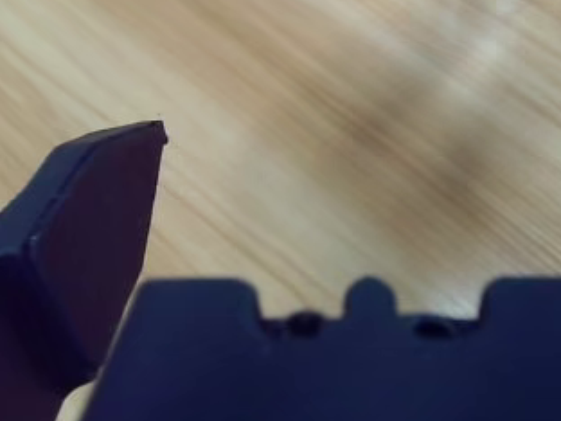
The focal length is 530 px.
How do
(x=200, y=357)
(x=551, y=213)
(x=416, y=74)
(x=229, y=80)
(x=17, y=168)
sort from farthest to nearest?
(x=17, y=168) > (x=229, y=80) > (x=416, y=74) > (x=551, y=213) > (x=200, y=357)

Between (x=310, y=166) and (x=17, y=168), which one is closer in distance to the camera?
(x=310, y=166)

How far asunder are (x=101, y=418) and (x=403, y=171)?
0.758ft

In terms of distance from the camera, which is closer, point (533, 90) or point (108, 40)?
point (533, 90)

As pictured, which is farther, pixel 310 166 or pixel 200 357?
pixel 310 166

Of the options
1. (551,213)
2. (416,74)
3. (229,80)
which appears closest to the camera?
(551,213)

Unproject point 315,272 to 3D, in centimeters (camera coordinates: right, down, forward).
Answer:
(1.8, 3.1, 27.2)

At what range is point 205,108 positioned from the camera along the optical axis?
0.968 feet

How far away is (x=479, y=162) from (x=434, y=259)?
5.4cm

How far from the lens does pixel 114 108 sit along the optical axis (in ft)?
1.010

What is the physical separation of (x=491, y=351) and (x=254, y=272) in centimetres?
23.3

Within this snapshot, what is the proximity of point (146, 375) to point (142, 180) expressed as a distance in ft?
0.221

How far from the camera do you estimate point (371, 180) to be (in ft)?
0.885

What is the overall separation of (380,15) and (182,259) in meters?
0.166

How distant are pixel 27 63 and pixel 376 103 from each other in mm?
201

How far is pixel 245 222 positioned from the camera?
28.4 centimetres

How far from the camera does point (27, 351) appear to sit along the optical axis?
0.087 metres

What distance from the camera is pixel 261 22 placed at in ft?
0.960

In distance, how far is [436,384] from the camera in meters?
0.048

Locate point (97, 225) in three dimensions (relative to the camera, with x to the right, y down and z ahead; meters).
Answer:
(-0.031, 0.002, 0.098)

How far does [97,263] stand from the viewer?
9.7cm

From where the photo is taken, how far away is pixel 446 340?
5.2 centimetres

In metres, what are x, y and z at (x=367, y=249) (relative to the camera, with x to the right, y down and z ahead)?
(0.043, 0.019, 0.267)
